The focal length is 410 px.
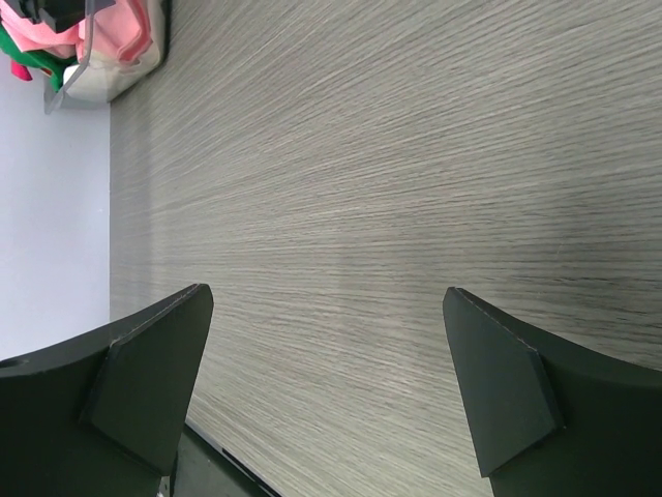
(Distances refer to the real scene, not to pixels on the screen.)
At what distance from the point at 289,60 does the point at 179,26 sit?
251mm

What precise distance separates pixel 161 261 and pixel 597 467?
493 millimetres

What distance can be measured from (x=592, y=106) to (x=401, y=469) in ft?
0.591

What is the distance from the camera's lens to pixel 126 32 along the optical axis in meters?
0.451

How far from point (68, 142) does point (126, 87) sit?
0.221m

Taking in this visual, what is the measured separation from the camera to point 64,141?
718 millimetres

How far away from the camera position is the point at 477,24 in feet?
0.563

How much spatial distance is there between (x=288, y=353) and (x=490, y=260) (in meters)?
0.164

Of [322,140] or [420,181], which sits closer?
[420,181]

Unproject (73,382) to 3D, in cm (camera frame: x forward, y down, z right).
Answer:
(7.2, 2.4, -4.6)

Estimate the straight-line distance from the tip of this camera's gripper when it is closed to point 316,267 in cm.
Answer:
10.6

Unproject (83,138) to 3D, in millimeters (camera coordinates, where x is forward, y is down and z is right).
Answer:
(734, -201, -456)

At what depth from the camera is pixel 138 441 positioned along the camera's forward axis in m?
0.096

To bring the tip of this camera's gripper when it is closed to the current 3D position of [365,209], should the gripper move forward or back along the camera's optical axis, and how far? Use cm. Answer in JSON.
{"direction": "forward", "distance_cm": 7.2}

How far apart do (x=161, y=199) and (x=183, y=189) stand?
0.073m

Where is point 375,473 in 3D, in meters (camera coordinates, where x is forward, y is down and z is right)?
(0.215, 0.121, 0.023)

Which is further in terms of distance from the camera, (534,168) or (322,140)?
(322,140)

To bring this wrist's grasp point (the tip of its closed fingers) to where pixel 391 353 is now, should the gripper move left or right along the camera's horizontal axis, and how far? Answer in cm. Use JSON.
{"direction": "right", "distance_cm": 3.3}

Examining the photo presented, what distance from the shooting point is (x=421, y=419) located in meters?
0.192

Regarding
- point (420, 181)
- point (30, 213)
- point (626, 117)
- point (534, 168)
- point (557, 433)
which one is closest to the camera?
point (557, 433)

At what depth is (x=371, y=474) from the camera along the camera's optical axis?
218mm

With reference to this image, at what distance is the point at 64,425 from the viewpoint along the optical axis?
70mm

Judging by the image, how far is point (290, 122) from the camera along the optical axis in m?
0.280

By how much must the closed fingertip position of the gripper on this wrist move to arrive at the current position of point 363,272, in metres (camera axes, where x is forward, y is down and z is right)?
(0.074, -0.004, 0.020)

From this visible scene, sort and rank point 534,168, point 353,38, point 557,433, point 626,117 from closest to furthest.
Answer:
point 557,433, point 626,117, point 534,168, point 353,38

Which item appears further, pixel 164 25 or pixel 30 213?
pixel 30 213

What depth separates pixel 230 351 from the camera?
348 millimetres
